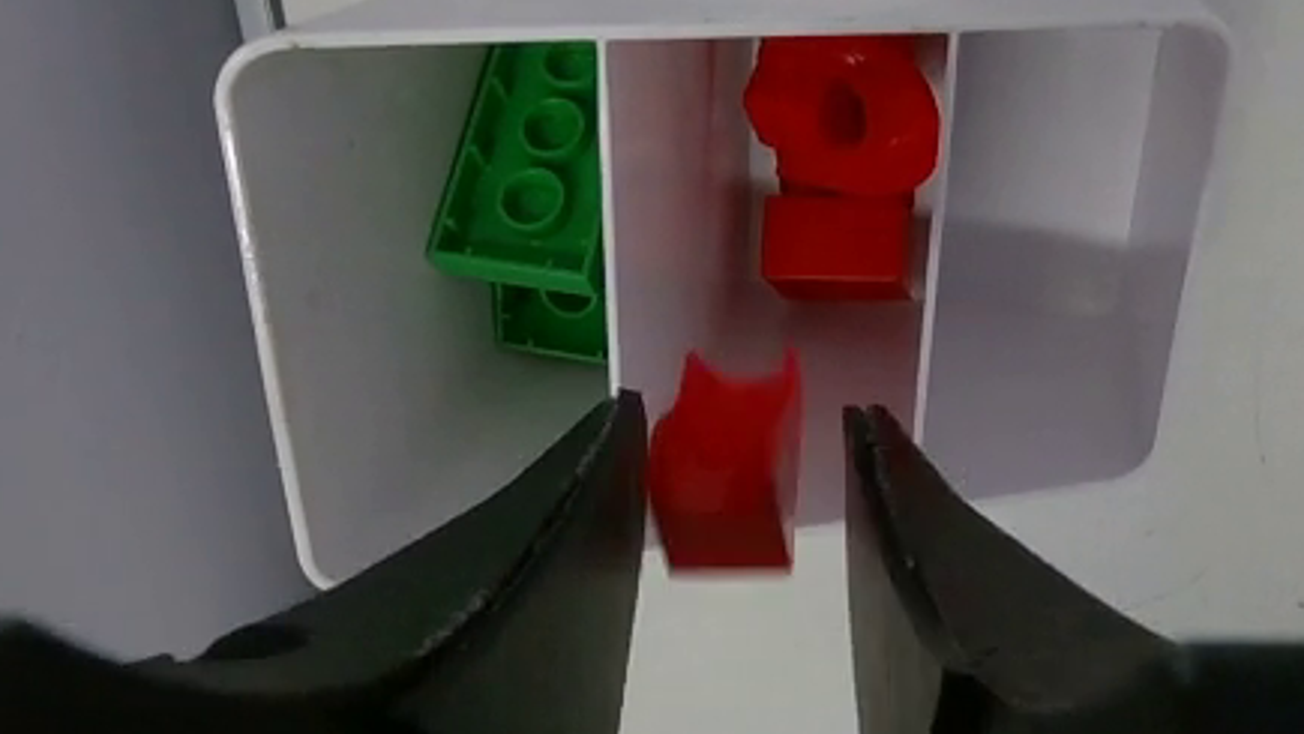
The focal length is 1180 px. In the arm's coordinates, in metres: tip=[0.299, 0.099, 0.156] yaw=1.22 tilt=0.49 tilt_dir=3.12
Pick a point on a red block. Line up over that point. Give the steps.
Red block: at (831, 247)
Spot straight below the gripper: (743, 422)
Gap right in the picture ≈ -0.004 m
Gap up in the picture ≈ -0.018 m, after correcting for the viewing angle (in raw pixels, the point is above the landing spot)
Picture right, in the arm's axes = (cos(yaw), sin(yaw)) = (cos(1.22), sin(1.22)) = (0.344, 0.939)
Picture up, in the arm's axes = (-sin(yaw), cos(yaw)) = (-0.939, 0.344)
Move = gap right × picture right + gap up × picture up = -0.004 × (0.344, 0.939) + (-0.018) × (-0.939, 0.344) = (0.016, -0.010) m
Target = tip + move = (0.299, 0.099) + (0.016, -0.010) = (0.315, 0.089) m
Length of the move = √(0.016² + (-0.010)²) = 0.019 m
Lined up already (within 0.02 m)? 0.019 < 0.02, so yes
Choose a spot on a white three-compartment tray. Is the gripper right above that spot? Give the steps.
White three-compartment tray: at (1077, 64)
Spot straight below the gripper: (743, 422)
Gap right in the picture ≈ 0.046 m
Gap up in the picture ≈ 0.014 m
Picture right, in the arm's axes = (cos(yaw), sin(yaw)) = (cos(1.22), sin(1.22)) = (0.344, 0.939)
Picture up, in the arm's axes = (-sin(yaw), cos(yaw)) = (-0.939, 0.344)
Move = gap right × picture right + gap up × picture up = 0.046 × (0.344, 0.939) + 0.014 × (-0.939, 0.344) = (0.003, 0.048) m
Target = tip + move = (0.299, 0.099) + (0.003, 0.048) = (0.302, 0.147) m
Length of the move = √(0.003² + 0.048²) = 0.048 m
Lined up (within 0.02 m)? 0.048 ≥ 0.02, so no
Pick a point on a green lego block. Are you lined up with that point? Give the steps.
Green lego block: at (517, 217)
Spot straight below the gripper: (743, 422)
Gap right in the picture ≈ -0.062 m
Gap up in the picture ≈ -0.005 m, after correcting for the viewing angle (in raw pixels, the point is above the landing spot)
Picture right, in the arm's axes = (cos(yaw), sin(yaw)) = (cos(1.22), sin(1.22)) = (0.344, 0.939)
Picture up, in the arm's axes = (-sin(yaw), cos(yaw)) = (-0.939, 0.344)
Move = gap right × picture right + gap up × picture up = -0.062 × (0.344, 0.939) + (-0.005) × (-0.939, 0.344) = (-0.017, -0.060) m
Target = tip + move = (0.299, 0.099) + (-0.017, -0.060) = (0.282, 0.039) m
Length of the move = √((-0.017)² + (-0.060)²) = 0.062 m
Lined up (within 0.02 m)? 0.062 ≥ 0.02, so no
